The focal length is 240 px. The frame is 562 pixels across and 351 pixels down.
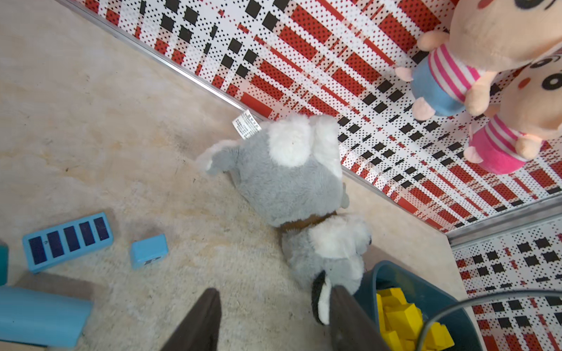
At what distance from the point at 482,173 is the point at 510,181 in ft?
0.22

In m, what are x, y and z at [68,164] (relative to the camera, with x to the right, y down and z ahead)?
(-0.222, -0.012, 0.240)

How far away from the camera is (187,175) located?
0.31m

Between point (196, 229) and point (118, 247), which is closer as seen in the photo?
point (118, 247)

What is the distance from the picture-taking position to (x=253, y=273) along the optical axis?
11.95 inches

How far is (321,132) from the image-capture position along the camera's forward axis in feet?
1.03

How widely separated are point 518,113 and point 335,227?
1.043 feet

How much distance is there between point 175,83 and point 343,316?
0.40 metres

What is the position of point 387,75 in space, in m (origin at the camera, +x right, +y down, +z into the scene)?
(0.189, -0.166, 0.420)

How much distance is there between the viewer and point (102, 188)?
9.77 inches

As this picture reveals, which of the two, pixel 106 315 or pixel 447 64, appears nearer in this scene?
pixel 106 315

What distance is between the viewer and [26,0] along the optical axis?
0.957ft

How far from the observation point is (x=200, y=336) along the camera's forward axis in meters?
0.07

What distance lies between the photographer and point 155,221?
10.40 inches

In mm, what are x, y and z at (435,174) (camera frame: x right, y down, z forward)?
(374, -4, 589)

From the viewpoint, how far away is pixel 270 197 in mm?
287

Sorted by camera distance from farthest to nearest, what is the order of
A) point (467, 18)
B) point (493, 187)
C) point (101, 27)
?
point (493, 187) → point (101, 27) → point (467, 18)

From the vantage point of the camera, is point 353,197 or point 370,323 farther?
point 353,197

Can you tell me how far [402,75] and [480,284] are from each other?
621mm

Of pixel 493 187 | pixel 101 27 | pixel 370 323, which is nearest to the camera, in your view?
pixel 370 323

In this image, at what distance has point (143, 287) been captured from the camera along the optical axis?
0.758ft

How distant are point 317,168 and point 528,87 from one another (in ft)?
1.06

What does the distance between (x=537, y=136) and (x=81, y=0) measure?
28.39 inches
